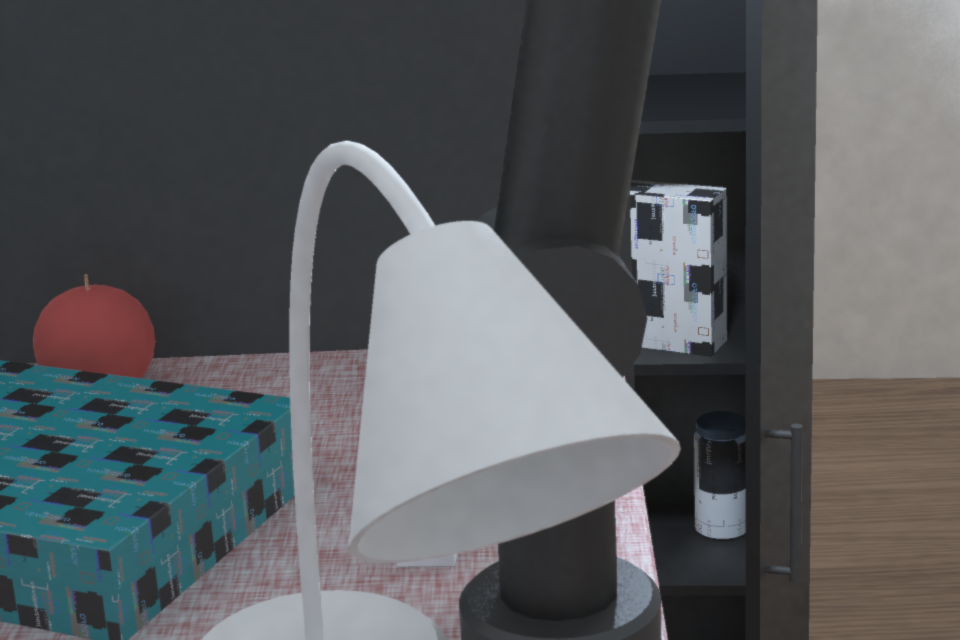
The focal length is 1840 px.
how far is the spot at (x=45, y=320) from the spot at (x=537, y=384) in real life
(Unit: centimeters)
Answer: 71.3 centimeters
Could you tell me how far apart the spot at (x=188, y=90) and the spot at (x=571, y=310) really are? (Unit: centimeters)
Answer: 51.8 centimeters
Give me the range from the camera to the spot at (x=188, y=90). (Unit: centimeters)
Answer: 122.4 centimeters
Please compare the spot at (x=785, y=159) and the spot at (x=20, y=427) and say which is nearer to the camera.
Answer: the spot at (x=20, y=427)
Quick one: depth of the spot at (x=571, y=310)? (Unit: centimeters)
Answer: 78.5 centimeters
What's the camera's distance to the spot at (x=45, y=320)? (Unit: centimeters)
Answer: 119.8 centimeters
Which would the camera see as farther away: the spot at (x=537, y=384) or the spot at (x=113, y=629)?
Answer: the spot at (x=113, y=629)
